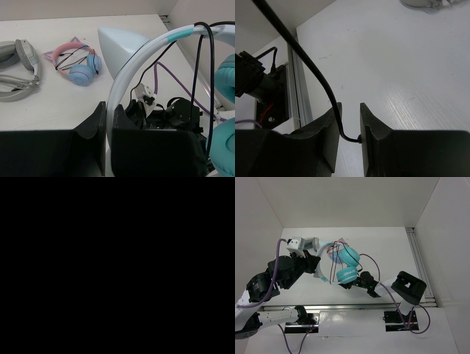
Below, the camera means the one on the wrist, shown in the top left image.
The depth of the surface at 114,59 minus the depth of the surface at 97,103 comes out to -43.8 cm.
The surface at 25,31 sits 62.0 cm from the camera.
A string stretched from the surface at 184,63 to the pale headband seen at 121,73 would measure 77.8 cm.
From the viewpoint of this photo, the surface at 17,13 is 60.7 cm away.
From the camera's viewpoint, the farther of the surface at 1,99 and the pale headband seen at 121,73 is the surface at 1,99.
